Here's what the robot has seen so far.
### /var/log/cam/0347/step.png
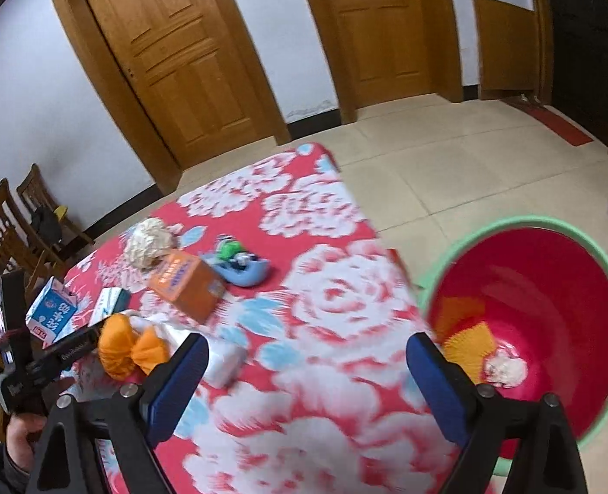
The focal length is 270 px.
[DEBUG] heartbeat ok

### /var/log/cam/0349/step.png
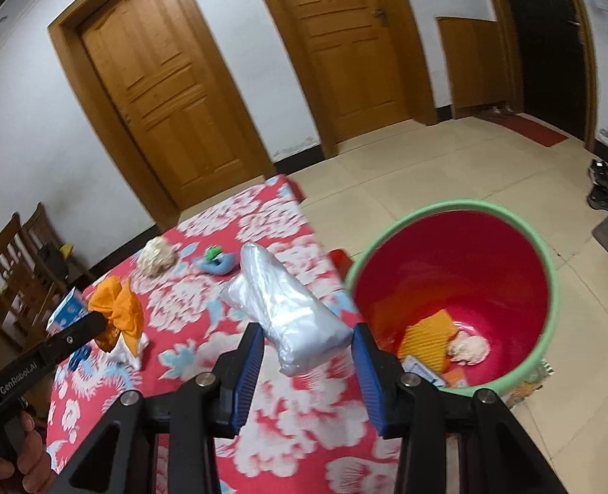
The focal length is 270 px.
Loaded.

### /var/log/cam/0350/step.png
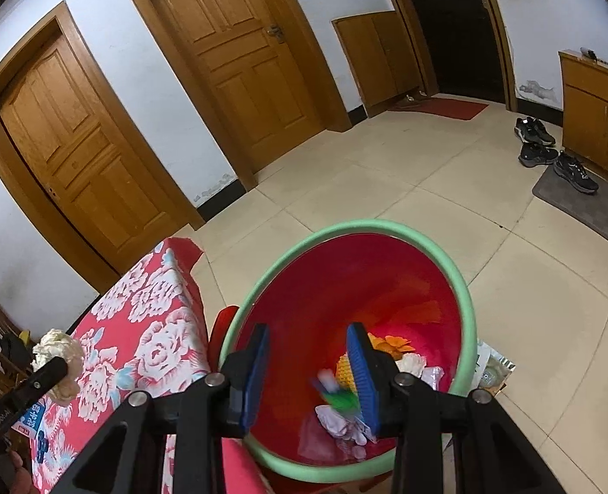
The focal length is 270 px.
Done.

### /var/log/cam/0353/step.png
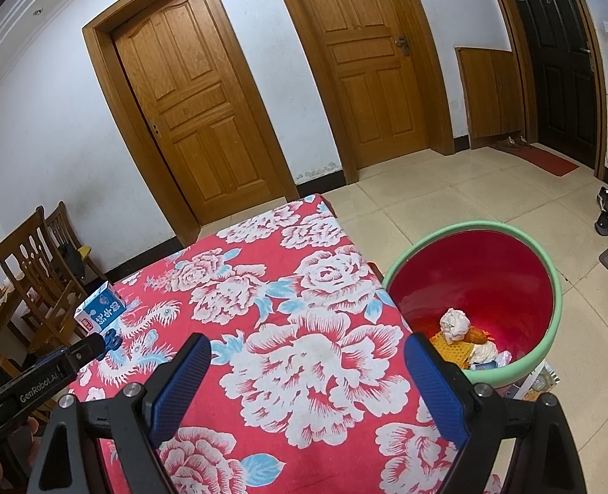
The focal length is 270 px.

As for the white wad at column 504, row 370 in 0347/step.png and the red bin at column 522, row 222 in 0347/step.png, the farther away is the white wad.
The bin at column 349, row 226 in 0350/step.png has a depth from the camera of 27.3 centimeters.
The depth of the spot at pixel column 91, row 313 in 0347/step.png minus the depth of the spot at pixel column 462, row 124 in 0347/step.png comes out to -101.8 centimeters.
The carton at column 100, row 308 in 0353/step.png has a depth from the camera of 40.4 centimeters.
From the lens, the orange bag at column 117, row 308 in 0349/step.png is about 15.6 centimeters away.
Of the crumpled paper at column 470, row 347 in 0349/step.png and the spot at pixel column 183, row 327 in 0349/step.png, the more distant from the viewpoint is the crumpled paper at column 470, row 347 in 0349/step.png.
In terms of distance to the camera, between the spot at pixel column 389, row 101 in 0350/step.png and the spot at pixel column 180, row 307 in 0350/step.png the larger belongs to the spot at pixel column 389, row 101 in 0350/step.png.
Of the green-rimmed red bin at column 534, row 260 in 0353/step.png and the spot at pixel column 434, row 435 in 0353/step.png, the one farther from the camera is the green-rimmed red bin at column 534, row 260 in 0353/step.png.
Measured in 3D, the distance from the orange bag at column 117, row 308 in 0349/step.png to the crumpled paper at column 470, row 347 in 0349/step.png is 47.4 centimeters.
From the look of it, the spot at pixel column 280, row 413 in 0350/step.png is 28.1 centimeters from the camera.
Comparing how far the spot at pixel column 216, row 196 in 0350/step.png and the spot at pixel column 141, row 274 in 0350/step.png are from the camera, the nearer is the spot at pixel column 141, row 274 in 0350/step.png.
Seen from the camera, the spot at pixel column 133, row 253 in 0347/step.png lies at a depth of 27.1 centimeters.
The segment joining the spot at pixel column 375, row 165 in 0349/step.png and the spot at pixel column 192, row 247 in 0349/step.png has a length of 137.6 centimeters.
